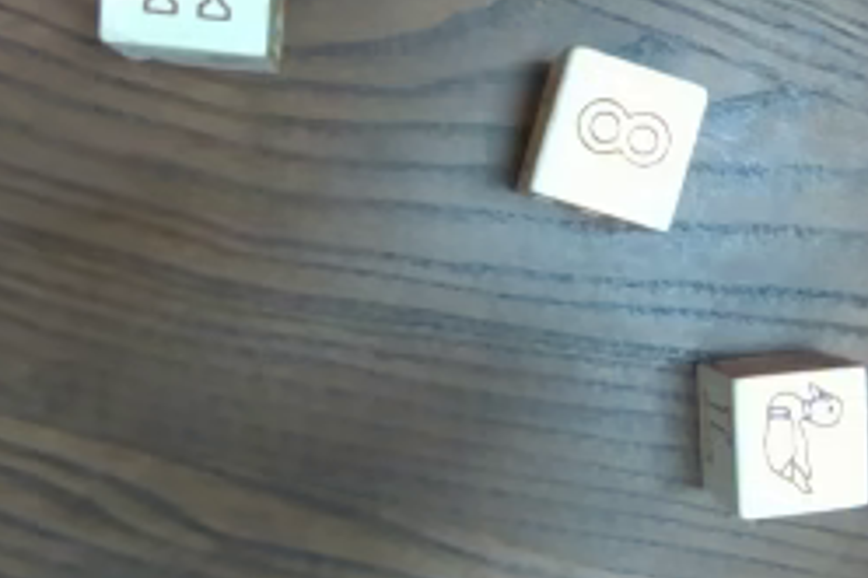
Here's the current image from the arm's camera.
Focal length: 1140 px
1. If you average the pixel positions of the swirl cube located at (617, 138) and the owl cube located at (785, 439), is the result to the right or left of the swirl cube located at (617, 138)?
right
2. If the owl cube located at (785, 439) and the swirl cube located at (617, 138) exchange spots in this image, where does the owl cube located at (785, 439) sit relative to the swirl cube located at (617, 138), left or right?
left
